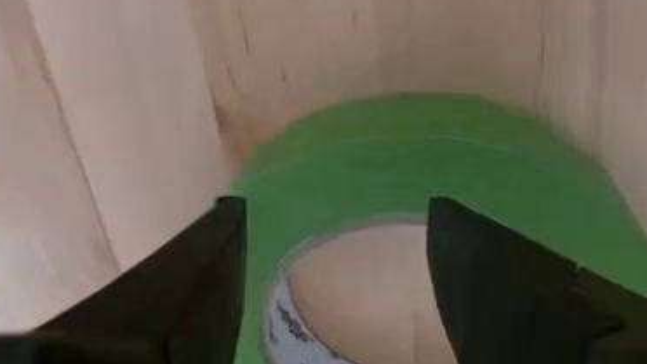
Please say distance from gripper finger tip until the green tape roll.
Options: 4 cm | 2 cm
2 cm

